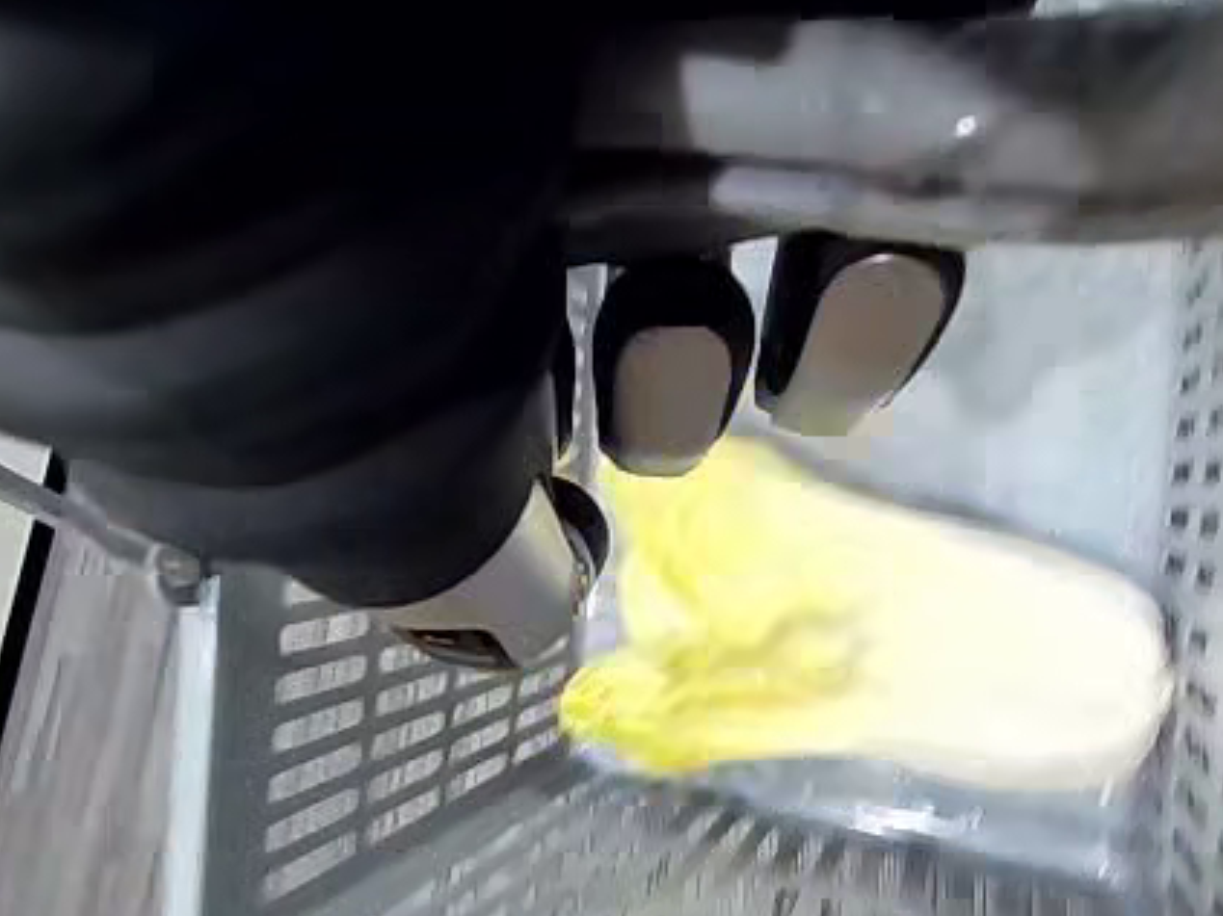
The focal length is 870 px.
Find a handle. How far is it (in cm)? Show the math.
Position in the image: (984, 117)
Edge pixels: (1002, 19), (1016, 241)
Apparent span = √((1016 − 1002)² + (241 − 19)²) = 222 px
True span ≈ 1.6 cm
Depth = focal length × true span / apparent span = 870 × 1.6 / 222 = 6.3 cm
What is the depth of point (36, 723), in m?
1.518
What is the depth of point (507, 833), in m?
0.314
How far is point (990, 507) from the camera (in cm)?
30.4
